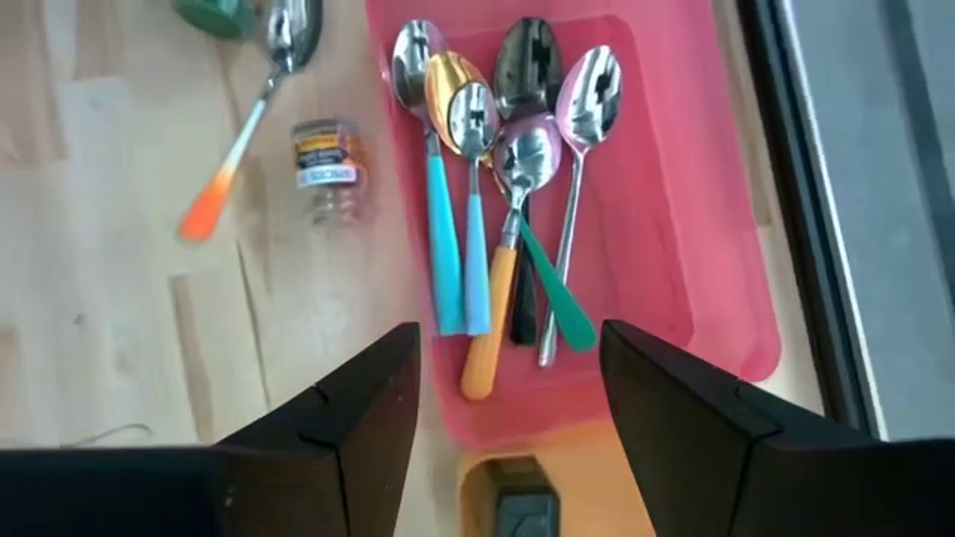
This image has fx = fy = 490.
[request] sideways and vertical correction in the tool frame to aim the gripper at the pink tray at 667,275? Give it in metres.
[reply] right by 0.118m; down by 0.065m
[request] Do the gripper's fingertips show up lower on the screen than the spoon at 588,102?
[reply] yes
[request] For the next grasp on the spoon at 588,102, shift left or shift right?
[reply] right
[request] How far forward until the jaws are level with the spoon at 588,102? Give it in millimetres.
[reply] 223mm
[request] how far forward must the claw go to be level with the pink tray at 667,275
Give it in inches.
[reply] 8.1in
